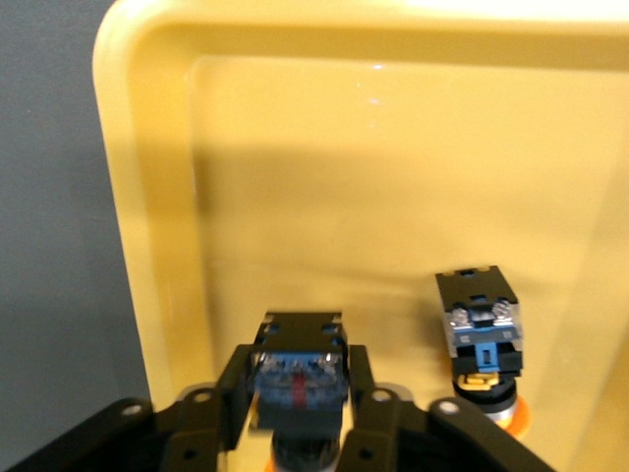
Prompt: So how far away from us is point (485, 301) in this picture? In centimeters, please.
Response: 16.1 centimeters

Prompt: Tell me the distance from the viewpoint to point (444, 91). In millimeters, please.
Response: 158 millimeters

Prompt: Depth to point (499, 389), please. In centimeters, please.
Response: 17.1 centimeters

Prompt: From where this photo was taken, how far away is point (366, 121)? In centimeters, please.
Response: 16.8 centimeters

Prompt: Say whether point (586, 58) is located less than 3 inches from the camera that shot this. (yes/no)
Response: no

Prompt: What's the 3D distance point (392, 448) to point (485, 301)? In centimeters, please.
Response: 9.4 centimeters

